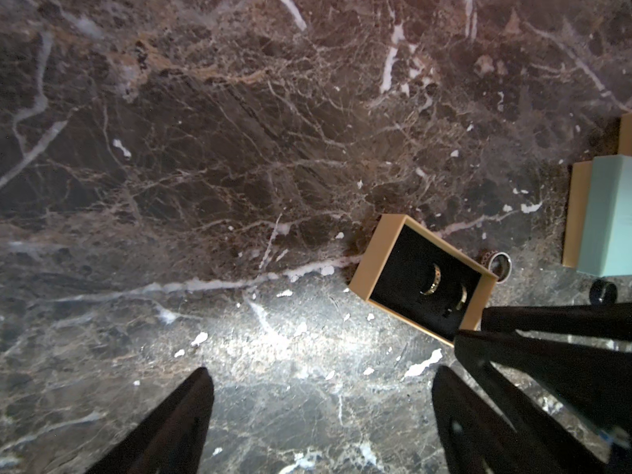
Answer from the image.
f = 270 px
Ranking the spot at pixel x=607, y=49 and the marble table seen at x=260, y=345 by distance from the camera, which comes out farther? The spot at pixel x=607, y=49.
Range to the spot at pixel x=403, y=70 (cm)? 16 cm.
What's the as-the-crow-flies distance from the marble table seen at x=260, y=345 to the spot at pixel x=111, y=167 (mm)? 112 mm.
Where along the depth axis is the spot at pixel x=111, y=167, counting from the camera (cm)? 13 cm.
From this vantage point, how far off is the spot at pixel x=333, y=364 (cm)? 17 cm.
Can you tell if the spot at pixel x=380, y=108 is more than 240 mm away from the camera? No.
